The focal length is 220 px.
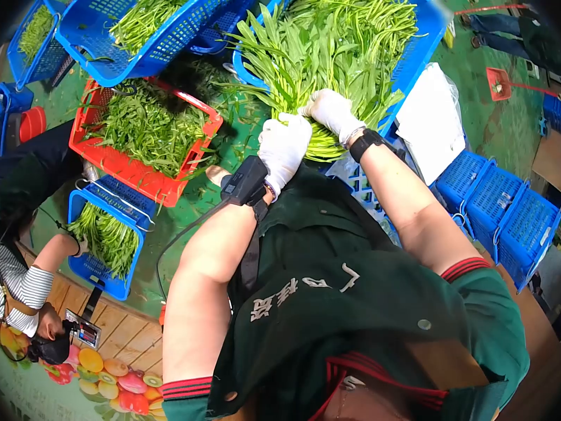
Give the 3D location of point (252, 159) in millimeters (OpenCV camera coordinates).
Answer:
(-36, -66, 272)

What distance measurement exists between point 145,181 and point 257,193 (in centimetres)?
77.0

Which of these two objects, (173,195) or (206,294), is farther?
(173,195)

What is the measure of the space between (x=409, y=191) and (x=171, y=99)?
3.041 ft

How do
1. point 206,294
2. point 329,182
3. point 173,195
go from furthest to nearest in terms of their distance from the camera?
1. point 173,195
2. point 329,182
3. point 206,294

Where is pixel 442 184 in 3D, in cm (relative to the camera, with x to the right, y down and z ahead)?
(100.3, -17.0, 105.4)

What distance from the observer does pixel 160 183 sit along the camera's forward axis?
84.9cm

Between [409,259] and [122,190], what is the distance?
3.759 feet

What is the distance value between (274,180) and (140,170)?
0.81m

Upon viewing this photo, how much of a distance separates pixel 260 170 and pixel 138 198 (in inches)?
36.96

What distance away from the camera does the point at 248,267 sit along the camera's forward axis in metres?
0.30

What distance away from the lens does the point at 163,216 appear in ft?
3.79

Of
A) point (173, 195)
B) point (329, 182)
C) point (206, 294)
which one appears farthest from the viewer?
point (173, 195)

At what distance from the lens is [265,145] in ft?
1.12

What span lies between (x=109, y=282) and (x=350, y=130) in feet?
4.76

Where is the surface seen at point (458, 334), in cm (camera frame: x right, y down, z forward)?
(13.8, 9.4, 10.2)

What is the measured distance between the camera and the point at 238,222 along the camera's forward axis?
277mm

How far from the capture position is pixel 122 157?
79.8 cm

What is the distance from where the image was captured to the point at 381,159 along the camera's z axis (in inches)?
11.30

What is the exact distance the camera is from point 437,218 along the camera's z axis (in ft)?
0.71

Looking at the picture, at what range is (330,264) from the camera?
0.19 meters
